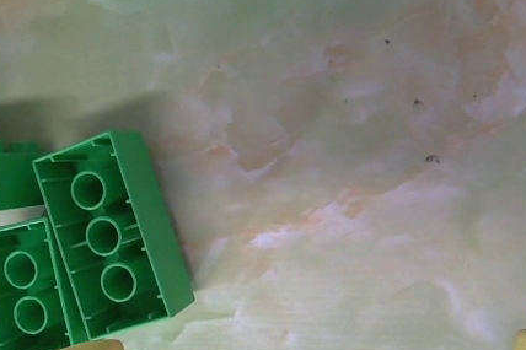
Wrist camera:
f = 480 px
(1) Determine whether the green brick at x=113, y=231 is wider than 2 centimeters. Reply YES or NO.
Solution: YES
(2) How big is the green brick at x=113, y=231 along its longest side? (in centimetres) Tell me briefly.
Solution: It's about 6.3 centimeters long.
